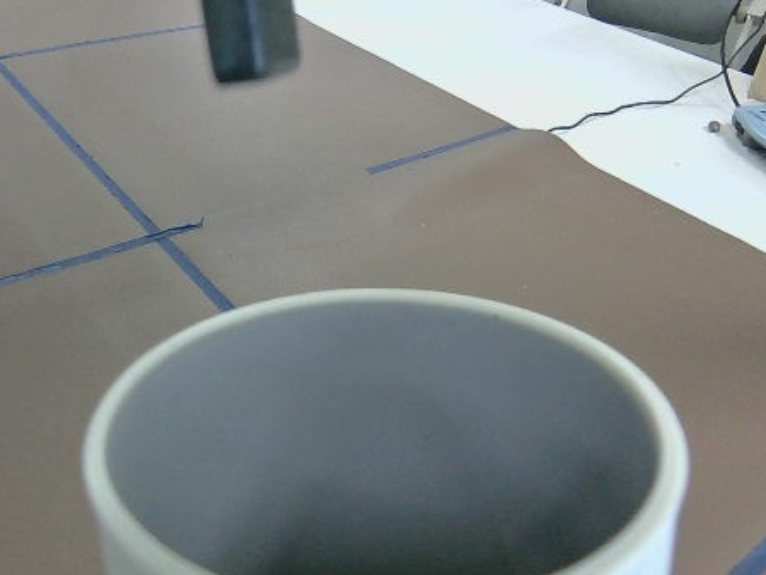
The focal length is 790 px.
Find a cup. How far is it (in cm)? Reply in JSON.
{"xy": [340, 456], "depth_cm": 15.6}
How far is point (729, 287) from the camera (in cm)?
58.3
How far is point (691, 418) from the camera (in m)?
0.47
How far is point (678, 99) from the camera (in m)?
1.15
